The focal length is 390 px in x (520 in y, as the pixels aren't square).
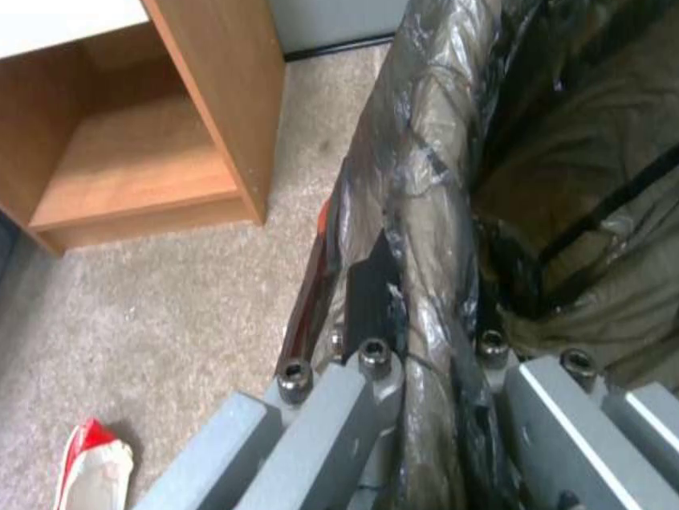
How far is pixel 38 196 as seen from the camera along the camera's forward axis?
0.685 m

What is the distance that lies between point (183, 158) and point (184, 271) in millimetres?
138

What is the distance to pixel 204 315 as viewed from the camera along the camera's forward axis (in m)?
0.598

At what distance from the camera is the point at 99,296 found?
2.169ft

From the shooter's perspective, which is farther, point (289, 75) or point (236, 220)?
point (289, 75)

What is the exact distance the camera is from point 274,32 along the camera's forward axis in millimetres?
769

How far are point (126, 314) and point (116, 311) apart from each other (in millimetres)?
21

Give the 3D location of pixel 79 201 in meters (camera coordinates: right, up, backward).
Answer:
(-0.426, 0.066, -0.667)

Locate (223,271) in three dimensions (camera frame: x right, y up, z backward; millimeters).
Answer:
(-179, -19, -625)

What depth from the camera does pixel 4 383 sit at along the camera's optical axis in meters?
0.628

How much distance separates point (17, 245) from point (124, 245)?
0.767ft

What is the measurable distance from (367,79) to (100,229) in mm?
509

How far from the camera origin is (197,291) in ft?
2.037

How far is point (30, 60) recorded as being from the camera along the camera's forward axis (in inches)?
27.32

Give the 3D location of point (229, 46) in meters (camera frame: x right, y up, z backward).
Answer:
(-0.156, 0.224, -0.575)

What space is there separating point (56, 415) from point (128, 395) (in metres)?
0.114

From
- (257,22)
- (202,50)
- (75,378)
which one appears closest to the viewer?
(202,50)

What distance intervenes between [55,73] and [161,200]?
12.57 inches

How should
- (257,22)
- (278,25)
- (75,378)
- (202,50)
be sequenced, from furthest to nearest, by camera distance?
1. (278,25)
2. (257,22)
3. (75,378)
4. (202,50)

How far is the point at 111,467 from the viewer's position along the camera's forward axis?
0.490 meters

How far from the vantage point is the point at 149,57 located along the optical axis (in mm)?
812

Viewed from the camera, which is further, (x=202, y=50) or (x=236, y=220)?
(x=236, y=220)

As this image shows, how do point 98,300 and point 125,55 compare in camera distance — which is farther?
point 125,55
